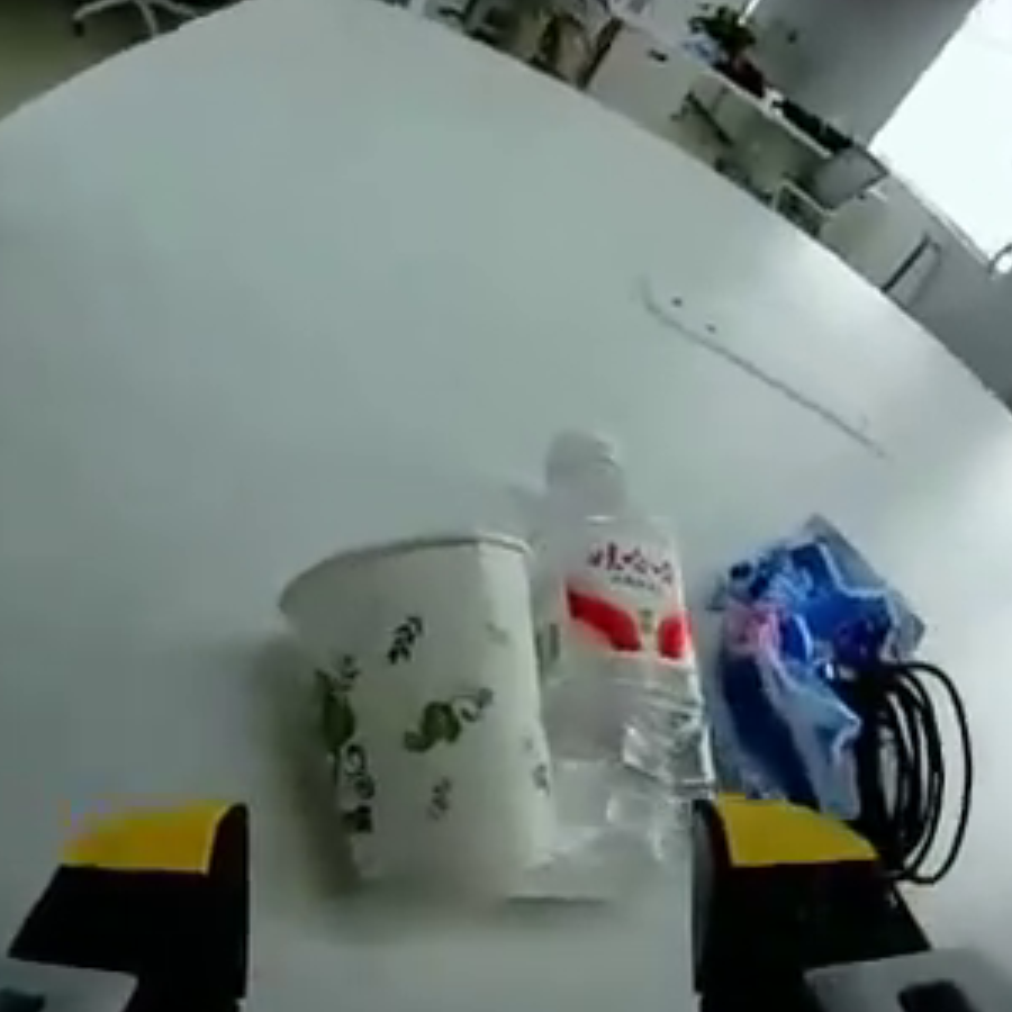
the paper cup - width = 0.05 meters
